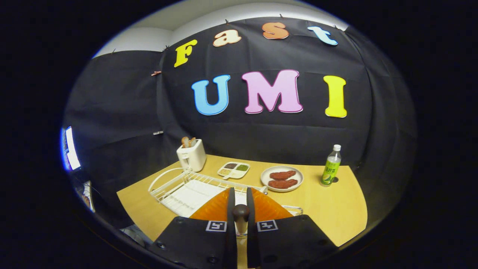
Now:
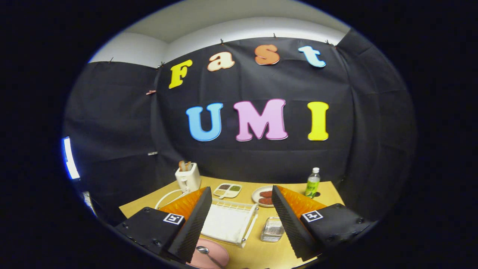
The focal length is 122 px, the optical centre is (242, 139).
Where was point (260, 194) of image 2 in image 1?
[271, 175]
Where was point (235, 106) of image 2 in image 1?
[243, 77]
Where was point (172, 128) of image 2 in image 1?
[178, 105]
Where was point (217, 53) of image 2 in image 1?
[222, 32]
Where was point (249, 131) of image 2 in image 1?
[259, 103]
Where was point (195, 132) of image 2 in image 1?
[201, 106]
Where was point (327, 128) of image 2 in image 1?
[345, 104]
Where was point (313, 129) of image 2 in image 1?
[331, 104]
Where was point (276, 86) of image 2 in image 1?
[288, 58]
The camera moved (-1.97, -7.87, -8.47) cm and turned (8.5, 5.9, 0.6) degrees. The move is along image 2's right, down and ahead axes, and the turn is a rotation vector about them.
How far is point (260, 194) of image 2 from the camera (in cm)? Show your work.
Same point in image 1: (271, 175)
Lens distortion: too large to triangulate
Depth ≈ 62.8 cm
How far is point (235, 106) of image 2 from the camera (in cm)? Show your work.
Same point in image 1: (243, 77)
Lens distortion: too large to triangulate
Depth ≈ 82.8 cm
